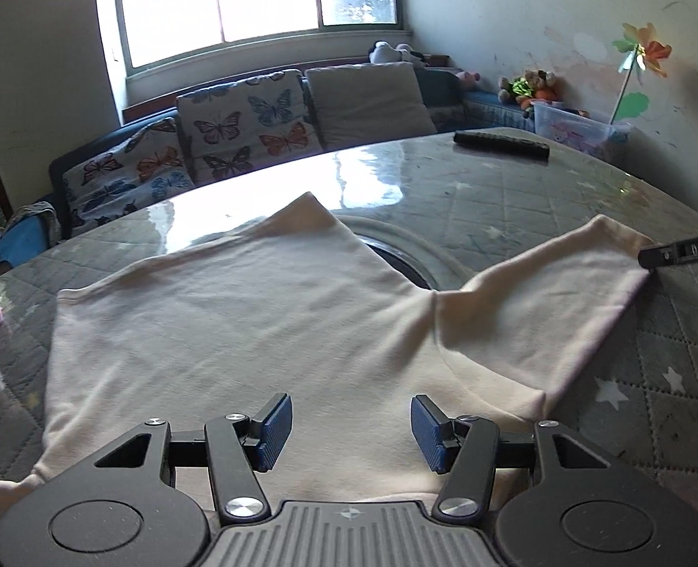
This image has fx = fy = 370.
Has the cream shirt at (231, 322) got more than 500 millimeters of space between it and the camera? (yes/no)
no
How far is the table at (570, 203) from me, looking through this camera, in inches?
I'd say 14.7 inches.
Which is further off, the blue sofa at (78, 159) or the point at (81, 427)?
the blue sofa at (78, 159)
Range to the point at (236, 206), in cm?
43.1 centimeters, roughly.
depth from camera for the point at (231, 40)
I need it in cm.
The camera is 210.1 centimeters from the point at (231, 40).
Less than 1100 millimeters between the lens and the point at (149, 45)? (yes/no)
no
